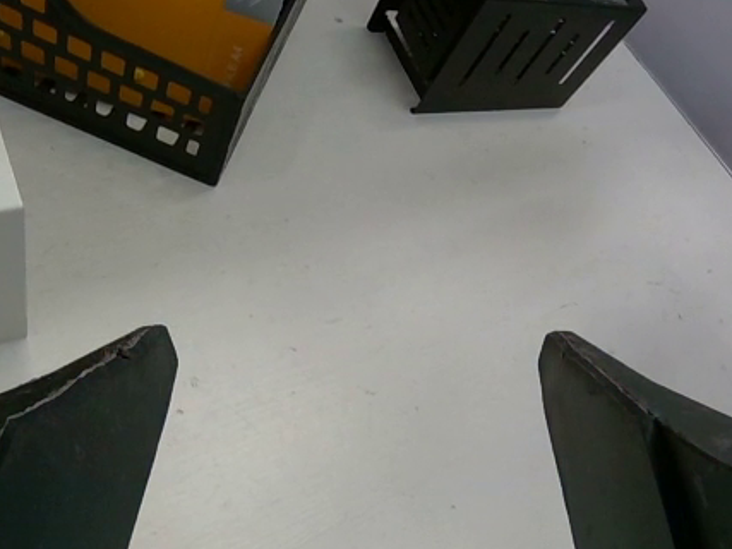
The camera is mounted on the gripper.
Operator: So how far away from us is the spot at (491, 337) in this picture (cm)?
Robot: approx. 50 centimeters
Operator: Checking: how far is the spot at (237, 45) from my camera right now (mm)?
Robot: approx. 447 millimeters
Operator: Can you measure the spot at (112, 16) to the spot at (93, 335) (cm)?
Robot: approx. 20 centimeters
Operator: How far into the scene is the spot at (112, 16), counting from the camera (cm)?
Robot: approx. 43 centimeters
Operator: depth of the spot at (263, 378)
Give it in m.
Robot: approx. 0.41 meters
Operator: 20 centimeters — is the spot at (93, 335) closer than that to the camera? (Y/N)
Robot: N
